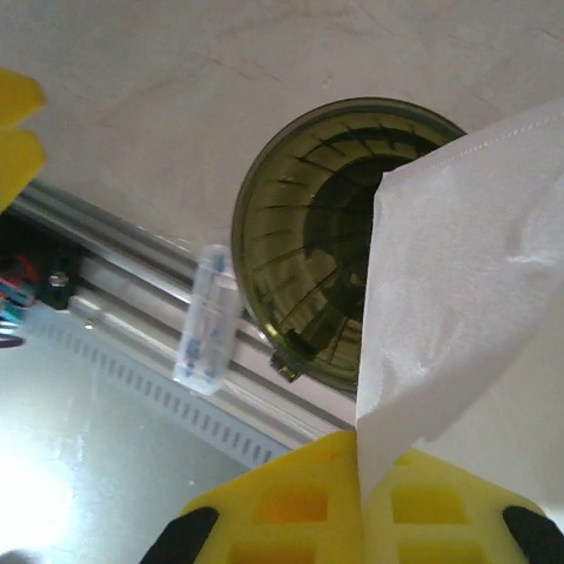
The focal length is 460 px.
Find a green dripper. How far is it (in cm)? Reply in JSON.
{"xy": [310, 223], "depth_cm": 20.0}
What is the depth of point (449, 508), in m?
0.07
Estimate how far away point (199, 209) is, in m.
0.38
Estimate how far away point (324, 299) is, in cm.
20.7
